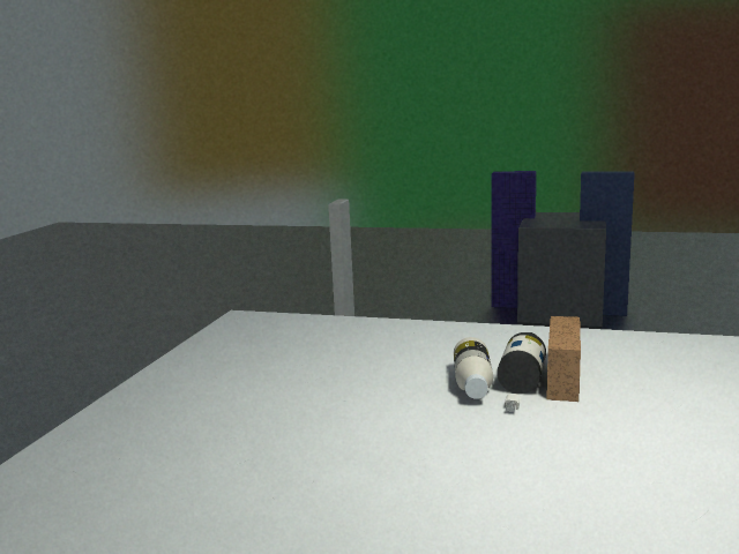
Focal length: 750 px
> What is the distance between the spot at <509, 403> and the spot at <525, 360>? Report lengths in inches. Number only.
2.8
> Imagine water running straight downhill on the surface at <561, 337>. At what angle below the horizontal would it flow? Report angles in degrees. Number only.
0
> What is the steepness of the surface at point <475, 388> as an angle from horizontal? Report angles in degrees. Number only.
90
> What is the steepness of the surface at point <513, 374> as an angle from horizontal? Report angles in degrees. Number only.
90
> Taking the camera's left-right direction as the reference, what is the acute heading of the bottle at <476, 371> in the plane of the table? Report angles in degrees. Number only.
86
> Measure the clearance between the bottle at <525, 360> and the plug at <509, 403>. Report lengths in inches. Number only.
1.1
